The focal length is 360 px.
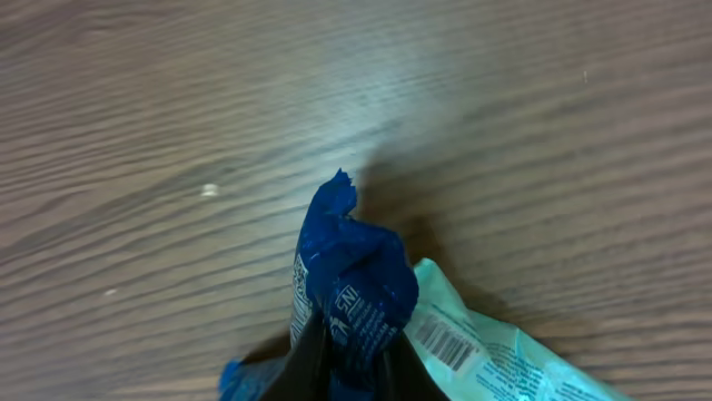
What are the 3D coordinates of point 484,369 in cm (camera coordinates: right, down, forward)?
(5.7, 7.3, 15.5)

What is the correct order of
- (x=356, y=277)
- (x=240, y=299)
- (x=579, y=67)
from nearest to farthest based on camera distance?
1. (x=356, y=277)
2. (x=579, y=67)
3. (x=240, y=299)

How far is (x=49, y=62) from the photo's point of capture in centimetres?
19.7

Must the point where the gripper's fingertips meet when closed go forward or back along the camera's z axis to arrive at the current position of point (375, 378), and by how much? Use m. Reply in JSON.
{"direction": "back", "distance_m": 0.018}

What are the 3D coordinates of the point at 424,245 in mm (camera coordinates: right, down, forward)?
(37, 24, 186)

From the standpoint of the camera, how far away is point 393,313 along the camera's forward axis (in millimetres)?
77

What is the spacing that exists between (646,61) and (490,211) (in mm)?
99

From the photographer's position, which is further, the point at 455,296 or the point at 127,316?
the point at 127,316

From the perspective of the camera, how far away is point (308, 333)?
78mm

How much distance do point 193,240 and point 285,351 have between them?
0.264ft

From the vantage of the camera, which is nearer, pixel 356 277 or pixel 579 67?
pixel 356 277

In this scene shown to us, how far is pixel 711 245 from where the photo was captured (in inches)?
6.77

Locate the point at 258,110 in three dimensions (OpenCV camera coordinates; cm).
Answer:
(-4.9, -4.6, 18.8)

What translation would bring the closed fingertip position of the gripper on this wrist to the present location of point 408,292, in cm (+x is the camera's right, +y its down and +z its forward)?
(1.3, -1.3, -1.1)

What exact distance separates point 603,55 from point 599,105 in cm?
2.3

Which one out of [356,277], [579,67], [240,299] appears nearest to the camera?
[356,277]

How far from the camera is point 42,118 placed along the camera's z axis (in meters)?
0.201

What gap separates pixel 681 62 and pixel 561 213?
86mm

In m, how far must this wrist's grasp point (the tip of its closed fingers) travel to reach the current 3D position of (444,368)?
0.079

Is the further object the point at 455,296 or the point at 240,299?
the point at 240,299

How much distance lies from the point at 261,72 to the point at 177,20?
0.053 metres

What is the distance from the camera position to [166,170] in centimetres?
19.7

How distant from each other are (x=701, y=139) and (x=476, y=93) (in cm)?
10.6

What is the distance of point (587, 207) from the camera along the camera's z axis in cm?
17.6

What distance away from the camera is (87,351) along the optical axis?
0.214m

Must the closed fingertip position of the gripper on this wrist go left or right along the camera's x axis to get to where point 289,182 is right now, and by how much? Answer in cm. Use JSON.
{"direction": "left", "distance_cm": 3.3}

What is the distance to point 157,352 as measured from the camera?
0.209 metres
